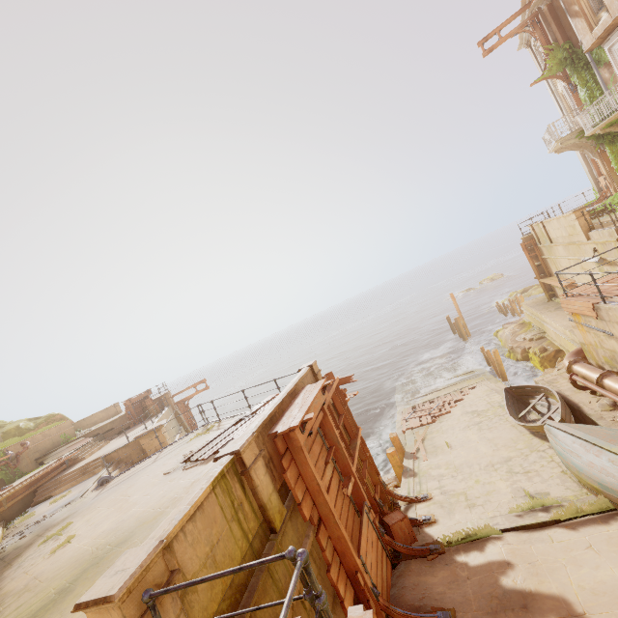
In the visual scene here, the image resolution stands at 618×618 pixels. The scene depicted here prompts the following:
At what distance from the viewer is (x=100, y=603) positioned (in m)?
2.70

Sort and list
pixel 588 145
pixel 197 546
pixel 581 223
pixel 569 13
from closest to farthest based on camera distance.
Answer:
pixel 197 546, pixel 581 223, pixel 569 13, pixel 588 145

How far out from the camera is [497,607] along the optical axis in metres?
5.70

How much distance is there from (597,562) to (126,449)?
1920cm

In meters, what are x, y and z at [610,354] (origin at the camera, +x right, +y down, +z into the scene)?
(9.12, 1.39, 9.34)

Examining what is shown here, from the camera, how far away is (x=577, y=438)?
7.99 meters

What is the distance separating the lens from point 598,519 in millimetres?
6754

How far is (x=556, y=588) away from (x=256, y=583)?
5576 mm

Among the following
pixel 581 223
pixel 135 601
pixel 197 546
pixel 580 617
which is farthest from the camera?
pixel 581 223

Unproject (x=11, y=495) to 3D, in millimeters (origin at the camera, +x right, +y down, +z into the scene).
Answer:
(-13700, 8593, 14211)

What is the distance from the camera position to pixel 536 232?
840 inches

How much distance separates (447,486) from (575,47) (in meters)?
24.1

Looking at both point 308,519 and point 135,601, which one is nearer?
point 135,601

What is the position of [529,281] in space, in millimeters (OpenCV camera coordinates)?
(36239, -4520, 50750)

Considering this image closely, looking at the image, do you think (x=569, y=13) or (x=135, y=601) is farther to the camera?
(x=569, y=13)

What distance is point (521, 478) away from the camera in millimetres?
9156

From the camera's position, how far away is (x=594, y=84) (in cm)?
1708

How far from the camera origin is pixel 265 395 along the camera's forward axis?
2324 inches

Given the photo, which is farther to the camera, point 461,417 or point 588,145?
point 588,145

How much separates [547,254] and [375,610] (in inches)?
902

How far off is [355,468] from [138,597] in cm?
698

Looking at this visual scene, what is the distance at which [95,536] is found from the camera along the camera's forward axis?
296 inches

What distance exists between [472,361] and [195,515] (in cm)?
2735
